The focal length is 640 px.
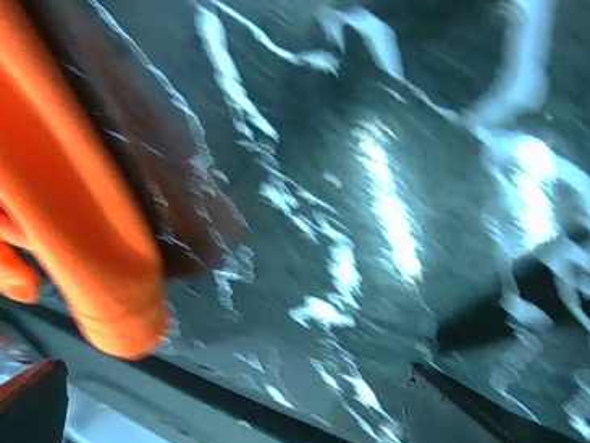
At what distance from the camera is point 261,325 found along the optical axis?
196 mm

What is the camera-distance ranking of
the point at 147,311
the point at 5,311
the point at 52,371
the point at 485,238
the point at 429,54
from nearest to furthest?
the point at 429,54 → the point at 485,238 → the point at 52,371 → the point at 147,311 → the point at 5,311

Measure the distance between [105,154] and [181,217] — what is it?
26mm

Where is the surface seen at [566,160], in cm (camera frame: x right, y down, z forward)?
(3.7, -0.8, 9.2)

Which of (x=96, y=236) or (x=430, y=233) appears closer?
(x=430, y=233)

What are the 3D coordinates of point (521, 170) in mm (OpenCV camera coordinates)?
(33, -7, 97)

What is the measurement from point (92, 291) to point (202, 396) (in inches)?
5.47

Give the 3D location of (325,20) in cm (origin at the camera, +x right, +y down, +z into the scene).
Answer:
(0.4, -2.9, 9.7)

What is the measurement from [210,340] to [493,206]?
0.149 metres

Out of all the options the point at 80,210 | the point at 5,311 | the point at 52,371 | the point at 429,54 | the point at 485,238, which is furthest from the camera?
the point at 5,311

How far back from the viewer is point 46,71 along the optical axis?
144 mm

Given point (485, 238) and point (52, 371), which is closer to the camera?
point (485, 238)

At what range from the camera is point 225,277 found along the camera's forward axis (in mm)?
183

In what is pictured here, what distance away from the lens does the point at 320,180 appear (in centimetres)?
12.5

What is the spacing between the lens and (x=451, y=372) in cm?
15.1

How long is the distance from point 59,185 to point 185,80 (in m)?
0.058

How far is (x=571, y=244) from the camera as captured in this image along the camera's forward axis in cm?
10.2

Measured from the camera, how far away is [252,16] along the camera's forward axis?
0.104m

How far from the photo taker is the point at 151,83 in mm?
132

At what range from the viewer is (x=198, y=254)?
18.2cm

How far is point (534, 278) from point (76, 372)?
1.305ft

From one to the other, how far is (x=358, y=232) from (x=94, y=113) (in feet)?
0.236
